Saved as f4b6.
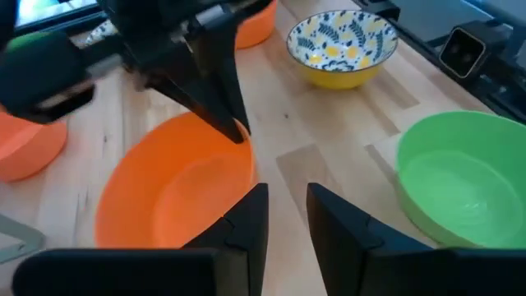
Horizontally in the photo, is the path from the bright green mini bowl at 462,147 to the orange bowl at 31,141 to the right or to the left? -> left
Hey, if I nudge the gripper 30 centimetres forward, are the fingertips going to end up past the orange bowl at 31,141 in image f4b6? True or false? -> true
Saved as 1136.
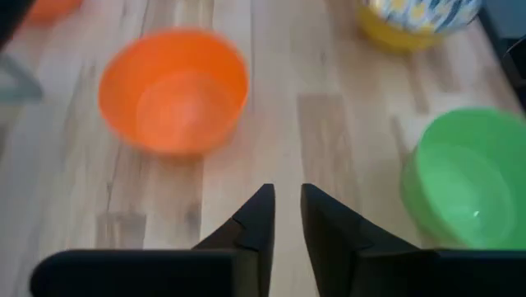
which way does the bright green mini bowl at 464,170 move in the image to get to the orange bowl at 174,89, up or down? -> up
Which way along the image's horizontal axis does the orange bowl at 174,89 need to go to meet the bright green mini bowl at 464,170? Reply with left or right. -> right
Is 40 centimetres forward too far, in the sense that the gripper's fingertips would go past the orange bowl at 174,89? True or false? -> true
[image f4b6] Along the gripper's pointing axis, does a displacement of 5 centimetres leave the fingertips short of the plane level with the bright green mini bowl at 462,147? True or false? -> true
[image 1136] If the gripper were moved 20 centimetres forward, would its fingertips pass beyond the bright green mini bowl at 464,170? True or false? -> true
